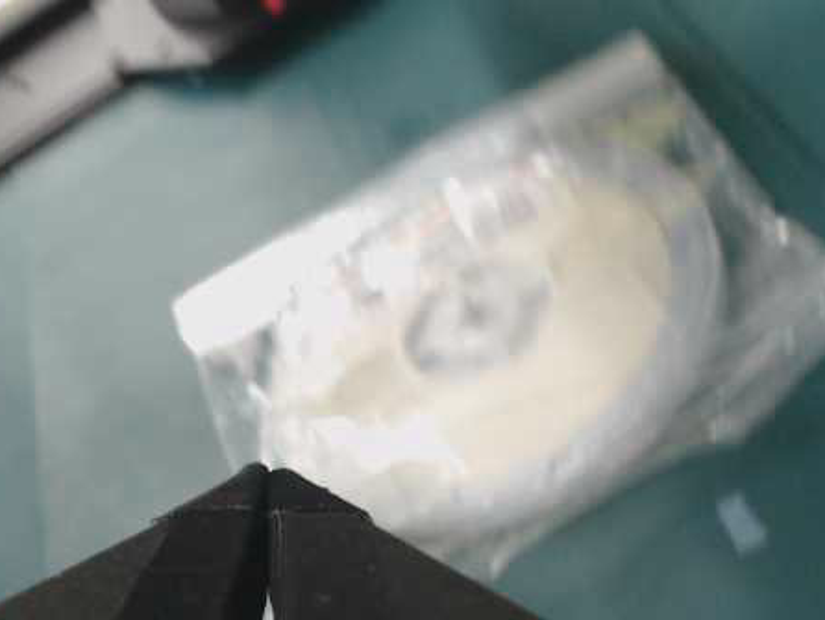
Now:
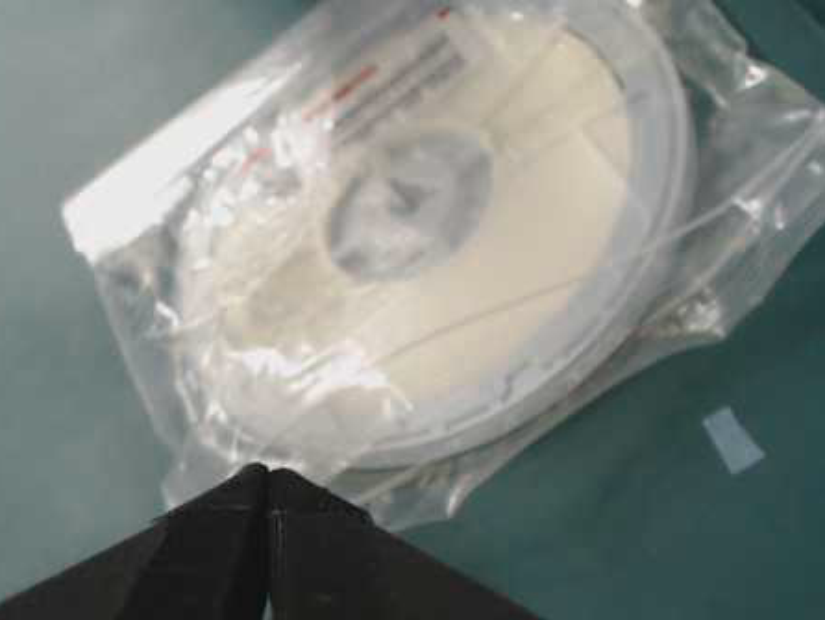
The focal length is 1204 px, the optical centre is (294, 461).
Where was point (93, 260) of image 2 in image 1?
[198, 352]
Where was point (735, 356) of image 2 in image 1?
[750, 460]
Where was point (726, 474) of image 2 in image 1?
[736, 556]
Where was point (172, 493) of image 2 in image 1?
hidden
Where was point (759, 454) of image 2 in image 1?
[763, 534]
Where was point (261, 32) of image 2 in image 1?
[360, 172]
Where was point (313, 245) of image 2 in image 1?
[391, 345]
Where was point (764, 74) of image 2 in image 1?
[786, 226]
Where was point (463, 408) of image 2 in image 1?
[511, 486]
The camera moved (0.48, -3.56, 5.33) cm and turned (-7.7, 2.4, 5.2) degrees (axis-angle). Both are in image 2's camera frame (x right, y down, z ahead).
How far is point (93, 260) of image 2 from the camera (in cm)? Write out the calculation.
Same point in image 1: (198, 352)
Lens distortion: small
Without the rotation = (198, 352) rotated by (7.7, -2.4, -5.2) degrees = (127, 197)
Parallax in y = 197 - 260 = -63 px
Pixels from centre = 197 - 461 = -264 px
Depth = (focal length * move down - pixels from centre * move ahead) / parallax = (1204 * (-3.56) - (-264) * 5.33) / (-63) = (-4286.24 - (-1407.12)) / (-63) = -2879.12 / (-63) = 45.7 cm
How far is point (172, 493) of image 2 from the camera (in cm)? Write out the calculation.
Same point in image 1: hidden, so can't triangulate
Depth by eye: about 38.7 cm
